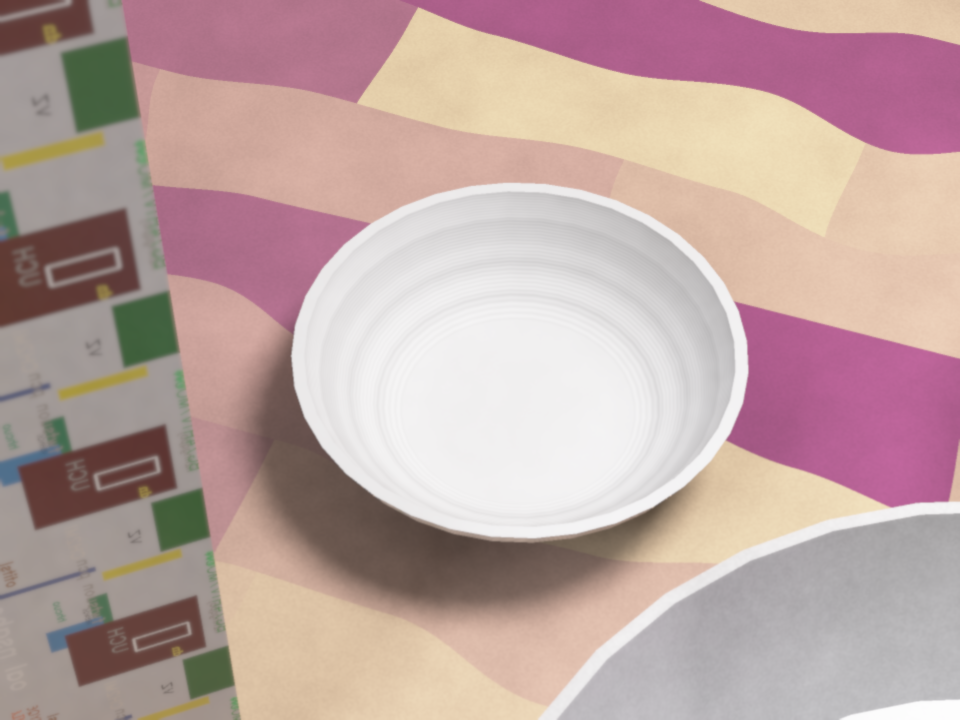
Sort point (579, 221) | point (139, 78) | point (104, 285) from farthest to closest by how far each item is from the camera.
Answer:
point (139, 78) > point (579, 221) > point (104, 285)

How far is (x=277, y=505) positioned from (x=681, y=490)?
100mm

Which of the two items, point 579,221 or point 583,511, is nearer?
point 583,511

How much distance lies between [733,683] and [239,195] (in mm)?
209

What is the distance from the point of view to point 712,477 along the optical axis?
0.53 metres

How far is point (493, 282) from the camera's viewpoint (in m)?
0.56

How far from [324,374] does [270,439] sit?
0.03 metres

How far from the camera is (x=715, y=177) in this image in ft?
1.95

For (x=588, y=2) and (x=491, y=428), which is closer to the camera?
(x=491, y=428)

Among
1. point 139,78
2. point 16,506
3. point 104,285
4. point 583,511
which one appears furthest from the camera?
point 139,78

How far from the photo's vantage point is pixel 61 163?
1.022ft

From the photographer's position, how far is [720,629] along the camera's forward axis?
461mm

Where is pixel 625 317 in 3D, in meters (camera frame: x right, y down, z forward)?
(0.038, -0.011, 0.550)

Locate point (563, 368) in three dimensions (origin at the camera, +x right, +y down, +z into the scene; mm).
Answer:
(22, 2, 546)

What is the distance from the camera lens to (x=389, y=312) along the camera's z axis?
54.7 cm

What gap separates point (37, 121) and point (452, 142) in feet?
1.00

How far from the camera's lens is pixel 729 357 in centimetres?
52.0

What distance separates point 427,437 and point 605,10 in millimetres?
171

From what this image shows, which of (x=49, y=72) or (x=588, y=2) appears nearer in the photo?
(x=49, y=72)

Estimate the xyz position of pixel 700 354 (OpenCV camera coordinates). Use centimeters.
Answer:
(5.5, -0.1, 53.2)

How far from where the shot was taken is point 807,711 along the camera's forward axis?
478 millimetres

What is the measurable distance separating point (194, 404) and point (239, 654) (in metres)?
0.08

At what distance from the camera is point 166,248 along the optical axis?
0.58 m
